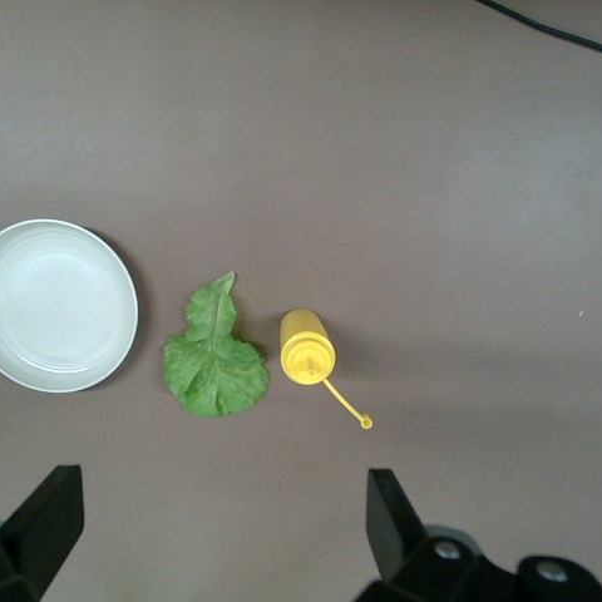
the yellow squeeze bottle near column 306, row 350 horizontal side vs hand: right
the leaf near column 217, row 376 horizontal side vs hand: left
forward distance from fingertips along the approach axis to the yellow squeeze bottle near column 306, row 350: 25 cm
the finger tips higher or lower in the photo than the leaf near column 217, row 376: lower
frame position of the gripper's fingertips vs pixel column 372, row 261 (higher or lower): lower
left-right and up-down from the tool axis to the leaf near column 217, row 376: left by 4 cm, then down by 7 cm
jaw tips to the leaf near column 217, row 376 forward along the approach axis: 39 cm
